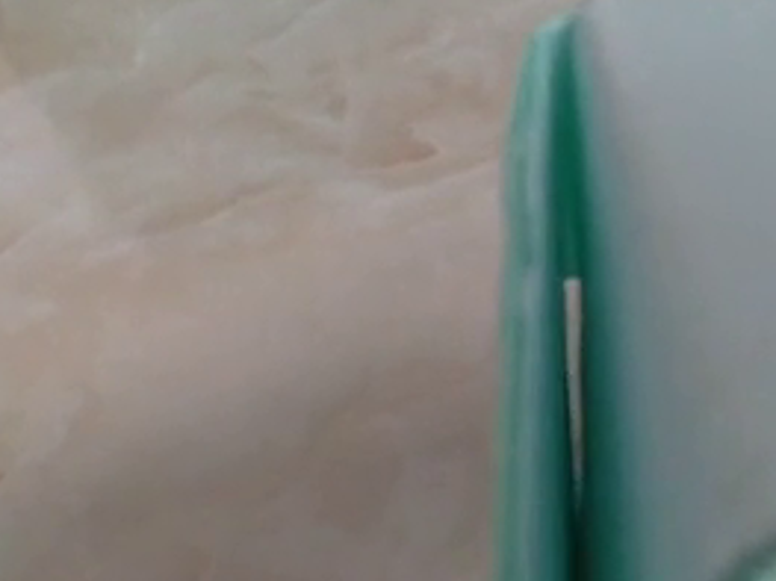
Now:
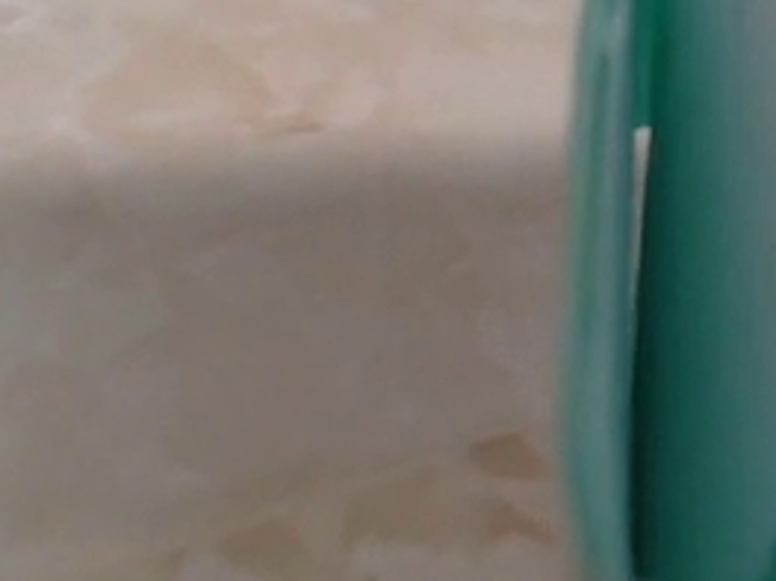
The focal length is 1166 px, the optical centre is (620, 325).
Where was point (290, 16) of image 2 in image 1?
out of view
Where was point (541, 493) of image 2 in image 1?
out of view
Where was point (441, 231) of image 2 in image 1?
[168, 552]
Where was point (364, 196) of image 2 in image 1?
[67, 542]
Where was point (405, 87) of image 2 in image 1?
[105, 379]
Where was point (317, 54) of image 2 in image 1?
out of view
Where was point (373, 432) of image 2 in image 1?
out of view
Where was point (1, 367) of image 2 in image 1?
out of view
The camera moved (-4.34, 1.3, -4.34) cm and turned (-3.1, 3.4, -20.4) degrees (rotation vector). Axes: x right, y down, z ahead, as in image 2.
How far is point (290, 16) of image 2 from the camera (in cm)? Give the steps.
In image 1: out of view, so can't triangulate
Depth by eye ≈ 21.0 cm
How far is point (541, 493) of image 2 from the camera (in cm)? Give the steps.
In image 1: out of view, so can't triangulate
Depth by eye ≈ 16.9 cm
